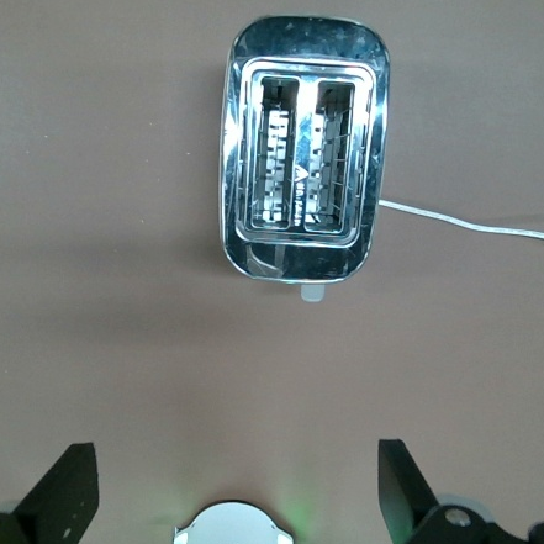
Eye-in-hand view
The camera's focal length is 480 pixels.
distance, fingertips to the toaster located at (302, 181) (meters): 0.333
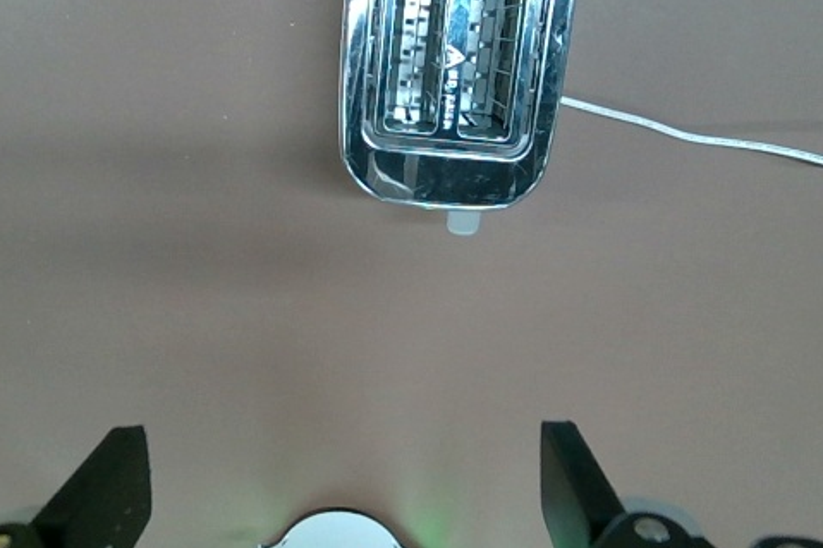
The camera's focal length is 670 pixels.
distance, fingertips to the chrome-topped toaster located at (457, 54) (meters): 0.335
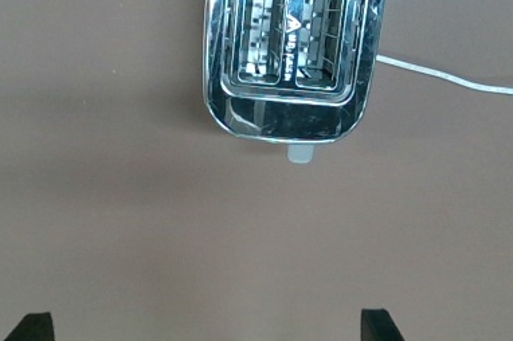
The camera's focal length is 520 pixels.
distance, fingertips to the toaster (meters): 0.336
